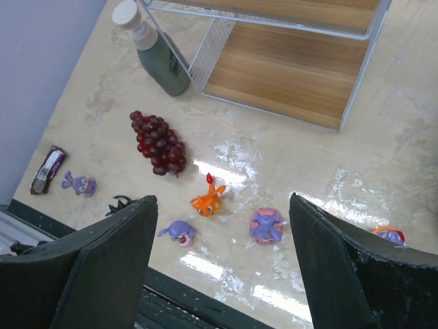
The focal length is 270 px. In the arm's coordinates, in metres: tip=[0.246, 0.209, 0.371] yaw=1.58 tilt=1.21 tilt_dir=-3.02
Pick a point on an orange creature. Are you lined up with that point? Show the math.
Orange creature: pixel (206, 198)
Spot straight below the gripper: (279, 236)
Offset right in the picture: about -0.123 m
Offset up in the picture: about 0.069 m
Picture right, in the arm's axes = (cos(yaw), sin(yaw)) = (cos(1.58), sin(1.58)) = (-0.009, 1.000)
Picture up, in the arm's axes = (-sin(yaw), cos(yaw)) = (-1.000, -0.009)
Move = offset right * picture right + offset up * picture up = -0.123 * (-0.009, 1.000) + 0.069 * (-1.000, -0.009) = (-0.068, -0.124) m
Target = tip + move = (0.246, 0.209) + (-0.068, -0.124) = (0.178, 0.085) m
Length of the move = sqrt((-0.068)^2 + (-0.124)^2) = 0.141 m
Lined up (within 0.02 m)? 0.141 >= 0.02, so no
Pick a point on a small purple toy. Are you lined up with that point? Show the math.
Small purple toy: pixel (179, 231)
Spot straight below the gripper: (279, 236)
Offset right in the picture: about -0.177 m
Offset up in the picture: about 0.015 m
Picture right, in the arm's axes = (cos(yaw), sin(yaw)) = (cos(1.58), sin(1.58)) = (-0.009, 1.000)
Picture up, in the arm's axes = (-sin(yaw), cos(yaw)) = (-1.000, -0.009)
Move = offset right * picture right + offset up * picture up = -0.177 * (-0.009, 1.000) + 0.015 * (-1.000, -0.009) = (-0.013, -0.177) m
Target = tip + move = (0.246, 0.209) + (-0.013, -0.177) = (0.233, 0.032) m
Length of the move = sqrt((-0.013)^2 + (-0.177)^2) = 0.177 m
Lined up (within 0.02 m)? 0.177 >= 0.02, so no
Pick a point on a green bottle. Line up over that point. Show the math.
Green bottle: pixel (157, 55)
Spot straight below the gripper: (279, 236)
Offset right in the picture: about -0.195 m
Offset up in the picture: about 0.328 m
Picture right, in the arm's axes = (cos(yaw), sin(yaw)) = (cos(1.58), sin(1.58)) = (-0.009, 1.000)
Picture up, in the arm's axes = (-sin(yaw), cos(yaw)) = (-1.000, -0.009)
Move = offset right * picture right + offset up * picture up = -0.195 * (-0.009, 1.000) + 0.328 * (-1.000, -0.009) = (-0.326, -0.198) m
Target = tip + move = (0.246, 0.209) + (-0.326, -0.198) = (-0.080, 0.011) m
Length of the move = sqrt((-0.326)^2 + (-0.198)^2) = 0.381 m
Lined up before the move (within 0.02 m)? 0.381 >= 0.02, so no
